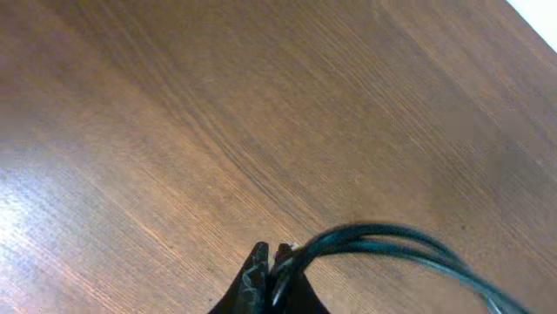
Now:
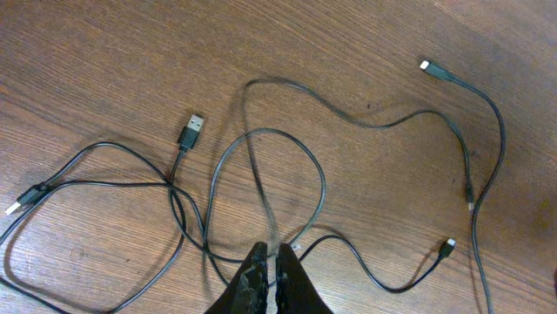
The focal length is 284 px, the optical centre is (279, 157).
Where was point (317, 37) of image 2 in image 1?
[438, 159]
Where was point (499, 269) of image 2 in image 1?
out of view
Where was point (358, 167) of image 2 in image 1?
[441, 276]
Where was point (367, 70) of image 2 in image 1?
[470, 197]
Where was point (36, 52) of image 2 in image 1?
[240, 107]
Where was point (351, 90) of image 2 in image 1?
[452, 209]
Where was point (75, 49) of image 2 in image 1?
[266, 112]
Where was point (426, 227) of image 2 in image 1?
out of view
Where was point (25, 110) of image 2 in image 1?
[216, 144]
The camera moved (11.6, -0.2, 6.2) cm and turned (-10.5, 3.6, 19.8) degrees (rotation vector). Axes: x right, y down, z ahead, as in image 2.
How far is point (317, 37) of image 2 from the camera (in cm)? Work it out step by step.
In image 1: (438, 159)
Lens distortion: small
Corrected for the turn = (438, 159) rotated by (10.5, -3.6, -19.8) degrees = (403, 57)
Parallax in x = 403 - 317 = 86 px
Pixels from centre = 403 - 279 = 124 px
Depth = (focal length · move right - pixels from centre · move ahead) / parallax = (284 · 11.6 - 124 · 6.2) / 86 = (3294.4 - 768.8) / 86 = 2525.6 / 86 = 29.4 cm
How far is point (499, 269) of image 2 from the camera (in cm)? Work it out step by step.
In image 1: out of view, so can't triangulate
Depth ≈ 34.8 cm
